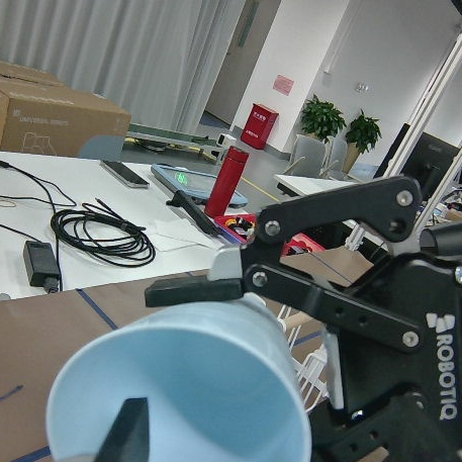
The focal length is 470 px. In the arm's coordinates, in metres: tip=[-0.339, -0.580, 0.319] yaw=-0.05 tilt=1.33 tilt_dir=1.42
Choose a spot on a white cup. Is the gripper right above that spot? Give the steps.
White cup: at (210, 364)
Spot straight below the gripper: (275, 412)
Gap right in the image ≈ -0.021 m
Gap up in the image ≈ 0.032 m
Image right, in the arm's axes = (cos(yaw), sin(yaw)) = (cos(-0.05), sin(-0.05)) = (0.999, -0.050)
Image up, in the arm's axes = (-sin(yaw), cos(yaw)) = (0.050, 0.999)
Move = gap right × image right + gap up × image up = -0.021 × (0.999, -0.050) + 0.032 × (0.050, 0.999) = (-0.019, 0.033) m
Goal = tip + move = (-0.339, -0.580) + (-0.019, 0.033) = (-0.358, -0.547) m
Distance to move = √((-0.019)² + 0.033²) = 0.038 m
Lined up (within 0.02 m)? 0.038 ≥ 0.02, so no
